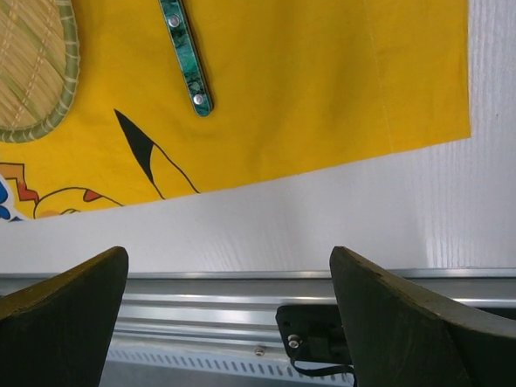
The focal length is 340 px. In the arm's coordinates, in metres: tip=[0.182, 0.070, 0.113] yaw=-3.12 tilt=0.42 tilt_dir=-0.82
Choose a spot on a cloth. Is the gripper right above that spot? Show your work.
Cloth: at (325, 79)
Where the gripper would land: (272, 158)
Offset right in the picture ≈ 0.027 m
Offset up in the picture ≈ 0.053 m
Picture right, in the arm's axes = (cos(yaw), sin(yaw)) = (cos(-3.12), sin(-3.12)) = (-1.000, -0.022)
Picture up, in the arm's axes = (-sin(yaw), cos(yaw)) = (0.022, -1.000)
Move = offset right × picture right + offset up × picture up = 0.027 × (-1.000, -0.022) + 0.053 × (0.022, -1.000) = (-0.026, -0.054) m
Goal = tip + move = (0.182, 0.070) + (-0.026, -0.054) = (0.156, 0.016) m
Length of the move = √((-0.026)² + (-0.054)²) = 0.060 m
Lined up (within 0.02 m)? 0.060 ≥ 0.02, so no
